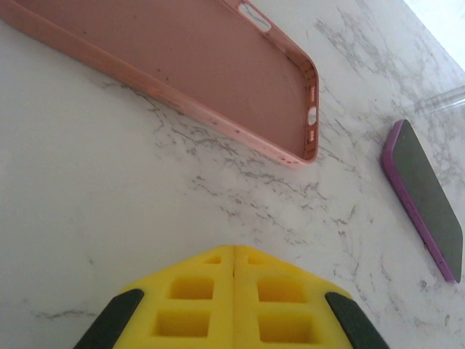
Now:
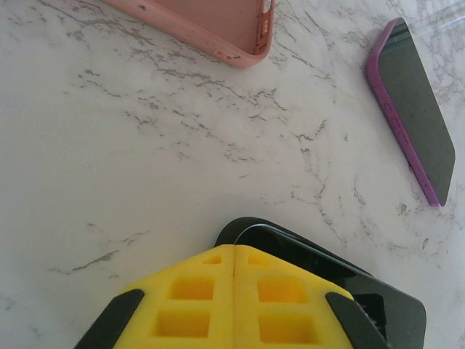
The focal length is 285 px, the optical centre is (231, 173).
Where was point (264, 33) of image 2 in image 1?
[311, 140]
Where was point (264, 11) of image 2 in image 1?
[310, 123]
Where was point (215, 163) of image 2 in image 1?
[279, 246]
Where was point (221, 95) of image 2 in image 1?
[282, 190]
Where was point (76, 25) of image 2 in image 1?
[192, 144]
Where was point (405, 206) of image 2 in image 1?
[424, 282]
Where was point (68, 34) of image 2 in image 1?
[187, 151]
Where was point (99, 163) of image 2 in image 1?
[203, 249]
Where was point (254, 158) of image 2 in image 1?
[306, 241]
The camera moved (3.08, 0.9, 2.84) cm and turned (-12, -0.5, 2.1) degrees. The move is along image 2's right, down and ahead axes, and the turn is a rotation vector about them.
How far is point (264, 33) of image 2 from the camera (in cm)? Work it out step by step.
In image 1: (311, 140)
Lens distortion: small
Corrected for the turn = (311, 140) rotated by (12, 0.5, -2.1) degrees = (315, 74)
Disparity in x = 315 - 264 = 51 px
Pixels from centre = 315 - 231 = 84 px
Depth = (focal length * move right - pixels from centre * move ahead) / disparity = (285 * 3.08 - 84 * 2.84) / 51 = (877.8 - 238.56) / 51 = 639.24 / 51 = 12.5 cm
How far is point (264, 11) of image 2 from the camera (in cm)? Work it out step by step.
In image 1: (310, 123)
Lens distortion: small
Corrected for the turn = (310, 123) rotated by (12, 0.5, -2.1) degrees = (315, 55)
Disparity in x = 315 - 264 = 51 px
Pixels from centre = 315 - 231 = 84 px
Depth = (focal length * move right - pixels from centre * move ahead) / disparity = (285 * 3.08 - 84 * 2.84) / 51 = (877.8 - 238.56) / 51 = 639.24 / 51 = 12.5 cm
